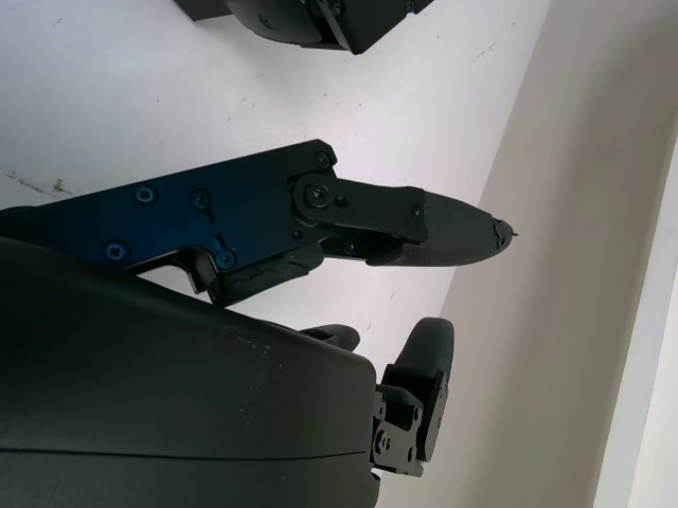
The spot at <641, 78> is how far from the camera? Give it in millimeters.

633 millimetres

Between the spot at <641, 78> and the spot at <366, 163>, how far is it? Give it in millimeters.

561 millimetres

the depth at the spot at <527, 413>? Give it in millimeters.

521 millimetres

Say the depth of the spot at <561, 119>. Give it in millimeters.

631 millimetres

